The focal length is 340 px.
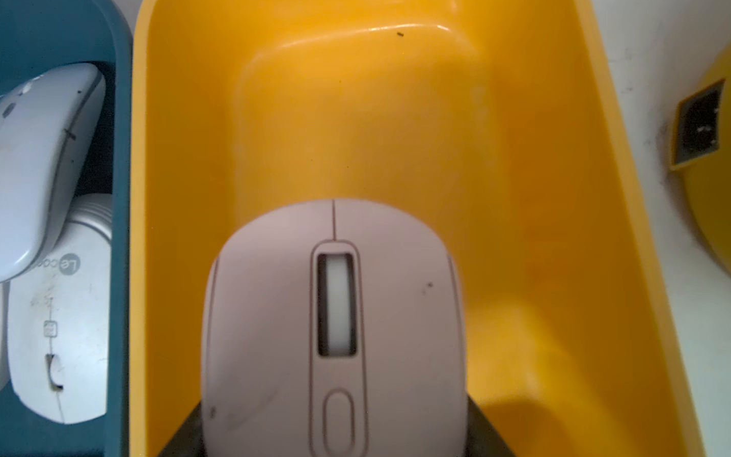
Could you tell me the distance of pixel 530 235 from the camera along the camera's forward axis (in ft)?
0.547

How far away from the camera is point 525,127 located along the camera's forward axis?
0.524 ft

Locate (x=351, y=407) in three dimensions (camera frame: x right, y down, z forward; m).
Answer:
(-0.003, 0.032, 0.068)

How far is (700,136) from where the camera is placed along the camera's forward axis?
0.164 metres

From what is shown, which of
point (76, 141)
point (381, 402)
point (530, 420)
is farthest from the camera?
point (530, 420)

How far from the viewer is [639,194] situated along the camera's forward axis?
0.372 feet

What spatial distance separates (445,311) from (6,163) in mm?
180

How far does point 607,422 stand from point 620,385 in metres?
0.017

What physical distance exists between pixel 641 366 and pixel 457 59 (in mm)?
146

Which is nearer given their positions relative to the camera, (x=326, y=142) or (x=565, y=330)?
(x=565, y=330)

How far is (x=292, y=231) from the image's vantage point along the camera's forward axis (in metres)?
0.076

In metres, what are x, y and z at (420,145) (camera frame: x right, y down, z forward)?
(0.028, -0.041, 0.181)

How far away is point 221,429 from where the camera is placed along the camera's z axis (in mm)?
67

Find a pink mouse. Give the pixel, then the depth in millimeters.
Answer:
(334,301), 73 millimeters

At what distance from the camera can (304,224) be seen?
0.253 ft

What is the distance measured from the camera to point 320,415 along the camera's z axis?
0.067 m

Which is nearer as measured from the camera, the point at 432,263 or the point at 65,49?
the point at 432,263

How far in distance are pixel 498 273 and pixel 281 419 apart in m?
0.134

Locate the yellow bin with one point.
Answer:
[539,163]
